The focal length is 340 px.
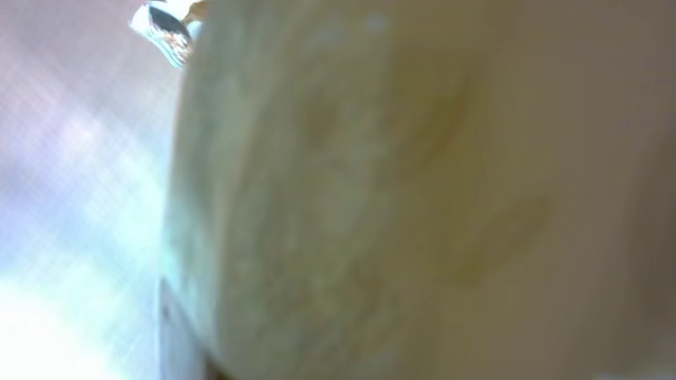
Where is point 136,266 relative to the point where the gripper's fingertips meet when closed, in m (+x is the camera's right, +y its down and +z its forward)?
(-0.169, 0.032, 0.196)

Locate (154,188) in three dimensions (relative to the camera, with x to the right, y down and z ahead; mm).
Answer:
(-157, 0, 297)

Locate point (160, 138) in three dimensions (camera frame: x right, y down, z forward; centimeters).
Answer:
(-15.4, -4.4, 30.1)

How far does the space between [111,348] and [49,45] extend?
25.6cm

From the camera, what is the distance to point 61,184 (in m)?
0.28

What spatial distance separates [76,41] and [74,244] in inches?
6.70

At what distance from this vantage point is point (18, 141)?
26.9 centimetres

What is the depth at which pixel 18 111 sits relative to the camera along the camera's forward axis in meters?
0.27

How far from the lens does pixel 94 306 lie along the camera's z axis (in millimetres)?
281

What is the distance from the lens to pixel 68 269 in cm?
27.7

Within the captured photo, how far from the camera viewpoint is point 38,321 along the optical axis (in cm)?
26.9

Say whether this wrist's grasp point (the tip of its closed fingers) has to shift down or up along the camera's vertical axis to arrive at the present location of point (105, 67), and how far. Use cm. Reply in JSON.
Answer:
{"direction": "up", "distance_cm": 13.9}

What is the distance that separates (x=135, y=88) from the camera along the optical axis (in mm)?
298

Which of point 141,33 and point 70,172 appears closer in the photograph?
point 70,172

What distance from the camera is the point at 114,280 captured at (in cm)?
28.6

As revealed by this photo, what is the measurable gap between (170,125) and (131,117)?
0.03 m

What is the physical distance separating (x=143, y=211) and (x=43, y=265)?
83mm

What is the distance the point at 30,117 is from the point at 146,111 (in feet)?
0.28

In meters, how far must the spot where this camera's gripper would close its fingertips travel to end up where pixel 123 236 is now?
0.27

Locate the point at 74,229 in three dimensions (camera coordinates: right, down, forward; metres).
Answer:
(-0.214, 0.034, 0.279)

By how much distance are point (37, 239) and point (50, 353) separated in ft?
0.30

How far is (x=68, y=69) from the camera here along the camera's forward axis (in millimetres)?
283
